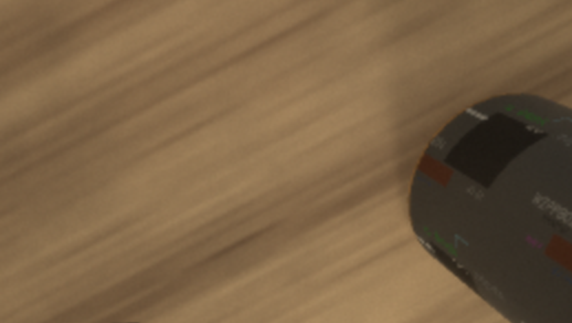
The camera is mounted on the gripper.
Question: Give me the range from the camera to the spot at [493, 266].
(a) 19 cm
(b) 36 cm
Answer: (a) 19 cm

Question: The spot at [32, 140] — depth?
(a) 10 cm
(b) 18 cm
(c) 31 cm
Answer: (b) 18 cm

Question: At what distance from the camera does the spot at [520, 149] appear?
(a) 39 cm
(b) 19 cm
Answer: (b) 19 cm

Question: does the camera sit more than 45 cm from the spot at [195, 242]
(a) No
(b) Yes
Answer: (a) No

Question: If you stretched a string from the spot at [32, 140] straight to the spot at [520, 149], how long would it be?
(a) 8 cm
(b) 16 cm
(c) 12 cm
(d) 23 cm
Answer: (c) 12 cm

Question: How far does the camera sit from the spot at [509, 273]?
(a) 11 cm
(b) 18 cm
(c) 30 cm
Answer: (b) 18 cm

